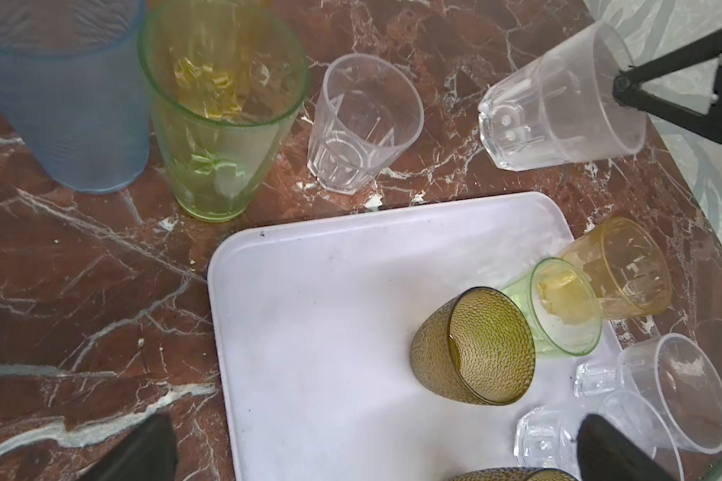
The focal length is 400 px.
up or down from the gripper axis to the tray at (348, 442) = down
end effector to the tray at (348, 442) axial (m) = 0.123
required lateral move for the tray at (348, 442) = left
